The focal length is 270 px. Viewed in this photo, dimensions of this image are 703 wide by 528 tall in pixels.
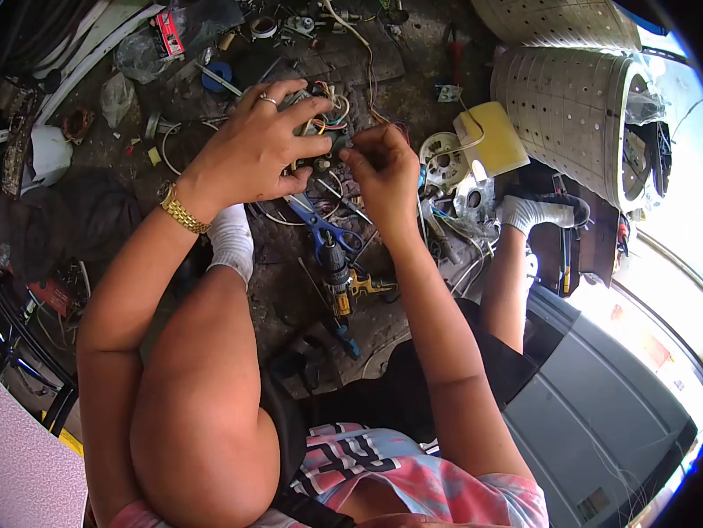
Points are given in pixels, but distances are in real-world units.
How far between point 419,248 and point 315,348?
445 mm

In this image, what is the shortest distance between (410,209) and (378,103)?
0.308 metres

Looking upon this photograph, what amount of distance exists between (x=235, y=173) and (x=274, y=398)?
218 millimetres

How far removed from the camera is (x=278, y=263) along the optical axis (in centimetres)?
54.2

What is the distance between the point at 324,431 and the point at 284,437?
133mm

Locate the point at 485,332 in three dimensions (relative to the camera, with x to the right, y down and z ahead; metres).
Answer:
(0.249, 0.123, 0.446)

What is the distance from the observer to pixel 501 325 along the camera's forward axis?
435 mm

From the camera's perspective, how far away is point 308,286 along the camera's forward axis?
0.578m

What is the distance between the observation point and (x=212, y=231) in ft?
1.424

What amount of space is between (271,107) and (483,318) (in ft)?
1.605

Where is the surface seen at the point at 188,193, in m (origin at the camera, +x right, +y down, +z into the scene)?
(-0.140, -0.062, 0.199)

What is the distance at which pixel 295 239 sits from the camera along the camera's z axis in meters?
0.525

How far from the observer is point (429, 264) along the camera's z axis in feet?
0.940

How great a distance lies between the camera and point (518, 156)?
410 millimetres

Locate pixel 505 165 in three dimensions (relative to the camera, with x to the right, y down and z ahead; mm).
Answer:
(286, -179, 418)

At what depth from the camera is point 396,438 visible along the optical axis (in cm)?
26.2

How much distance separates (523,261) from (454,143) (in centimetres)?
29.2

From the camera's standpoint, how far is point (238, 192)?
0.225m
